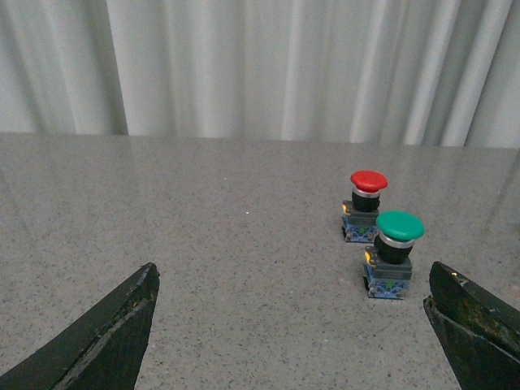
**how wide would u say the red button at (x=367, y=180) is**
I'd estimate 36 mm.

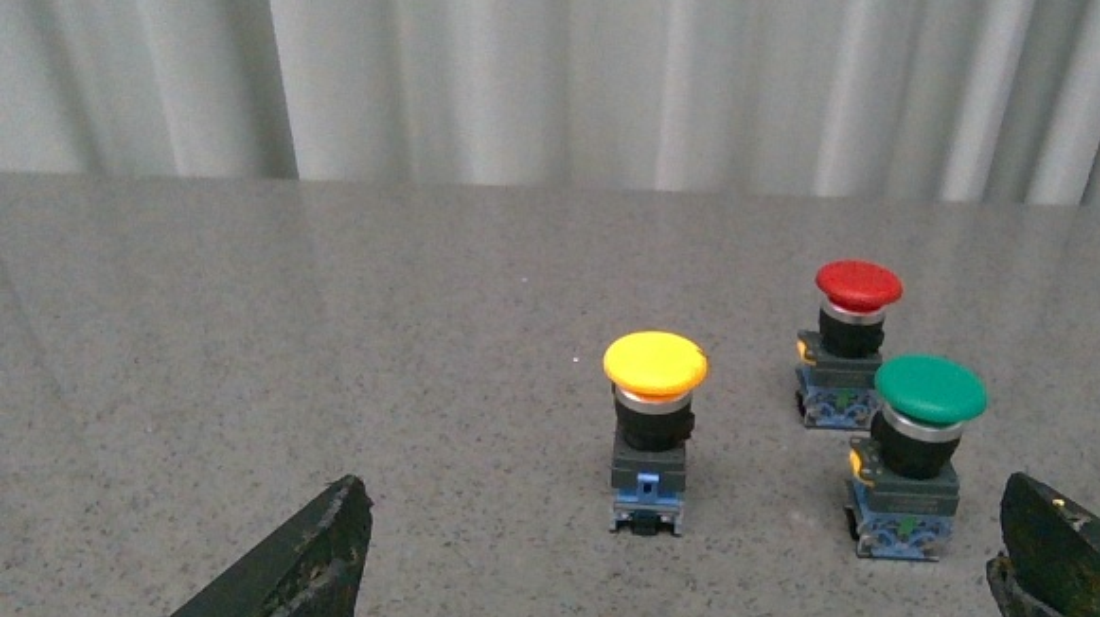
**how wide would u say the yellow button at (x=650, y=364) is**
I'd estimate 38 mm.

